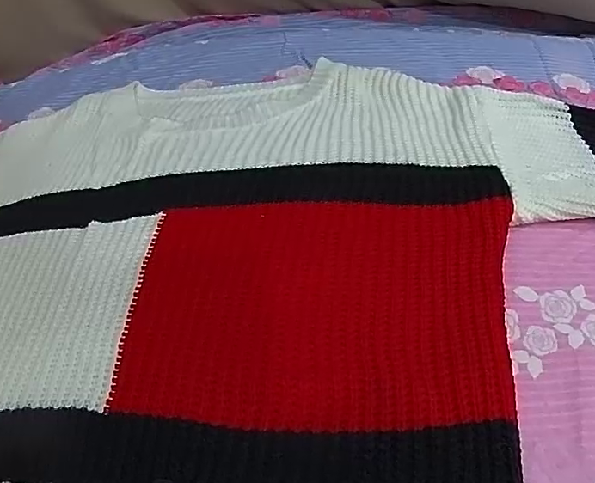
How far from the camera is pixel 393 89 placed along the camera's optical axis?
0.470 meters

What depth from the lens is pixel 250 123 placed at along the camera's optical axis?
459mm

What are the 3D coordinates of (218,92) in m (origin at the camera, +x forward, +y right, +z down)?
(0.523, -0.082, -0.152)

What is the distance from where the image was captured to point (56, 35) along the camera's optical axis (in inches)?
29.06

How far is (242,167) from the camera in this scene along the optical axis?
412 millimetres

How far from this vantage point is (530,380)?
0.254 m

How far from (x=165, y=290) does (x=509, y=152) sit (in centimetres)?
26.8

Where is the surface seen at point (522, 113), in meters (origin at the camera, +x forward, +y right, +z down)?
(0.427, 0.189, -0.119)

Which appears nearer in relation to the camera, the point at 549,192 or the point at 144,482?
the point at 144,482

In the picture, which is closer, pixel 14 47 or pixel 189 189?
pixel 189 189

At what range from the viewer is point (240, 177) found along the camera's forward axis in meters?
0.399

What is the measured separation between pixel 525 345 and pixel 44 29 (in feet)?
2.643

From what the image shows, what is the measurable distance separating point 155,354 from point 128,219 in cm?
13.1

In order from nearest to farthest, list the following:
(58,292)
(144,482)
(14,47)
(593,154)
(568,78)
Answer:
(144,482)
(58,292)
(593,154)
(568,78)
(14,47)

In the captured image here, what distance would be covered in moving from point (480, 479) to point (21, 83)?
75.4 centimetres

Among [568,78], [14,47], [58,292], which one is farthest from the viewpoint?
[14,47]

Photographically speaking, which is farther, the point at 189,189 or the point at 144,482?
the point at 189,189

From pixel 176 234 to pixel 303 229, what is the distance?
88mm

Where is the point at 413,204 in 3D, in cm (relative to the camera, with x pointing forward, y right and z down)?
(35.3, 7.7, -2.5)

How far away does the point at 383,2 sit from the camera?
0.700 m

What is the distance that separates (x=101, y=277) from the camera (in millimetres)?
341

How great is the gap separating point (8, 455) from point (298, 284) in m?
0.198

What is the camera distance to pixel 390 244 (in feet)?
1.071
